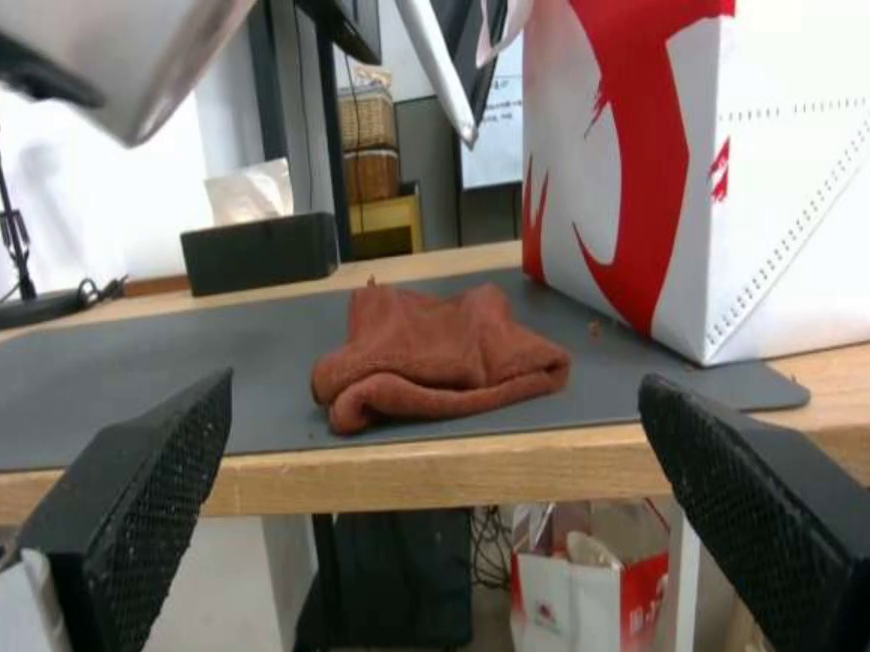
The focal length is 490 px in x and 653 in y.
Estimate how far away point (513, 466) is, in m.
0.213
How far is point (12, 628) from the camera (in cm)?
6.3
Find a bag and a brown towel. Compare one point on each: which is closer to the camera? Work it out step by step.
Bag: at (590, 575), depth ~ 81.8 cm
Brown towel: at (422, 357), depth ~ 25.7 cm
Compare the depths: 25.7 < 81.8
Closer to the camera: brown towel
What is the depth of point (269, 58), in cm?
98.4
